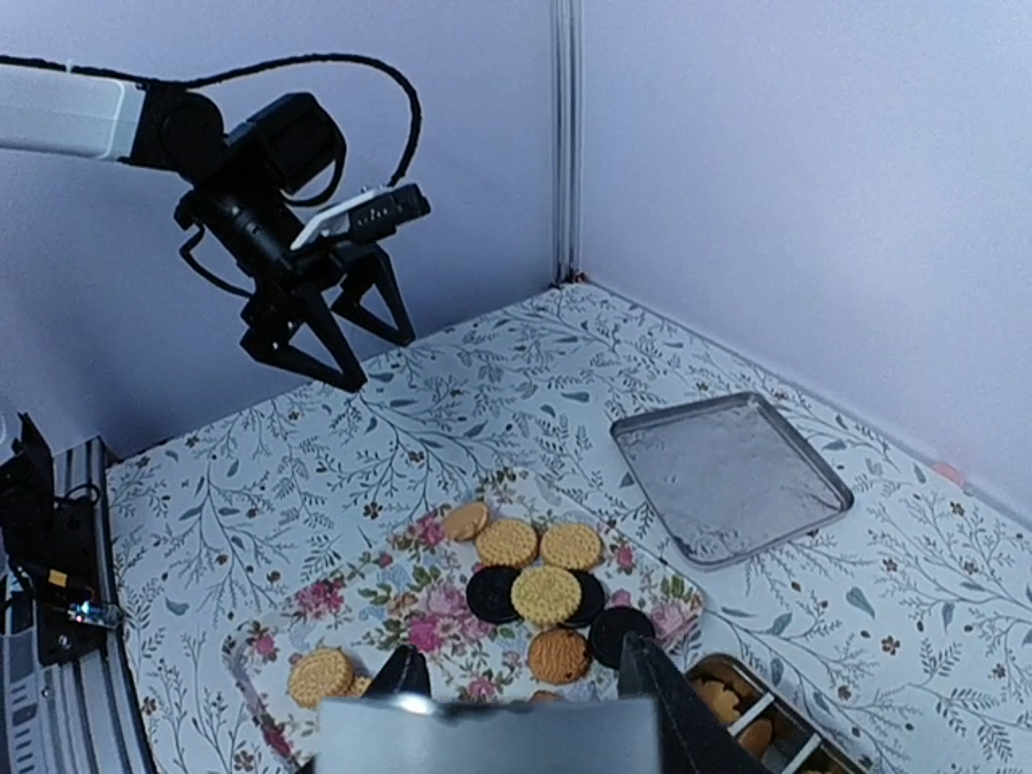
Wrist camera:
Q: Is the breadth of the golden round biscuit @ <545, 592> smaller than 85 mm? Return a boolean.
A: True
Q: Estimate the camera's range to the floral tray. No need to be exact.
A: 382 mm
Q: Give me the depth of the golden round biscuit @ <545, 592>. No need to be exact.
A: 360 mm
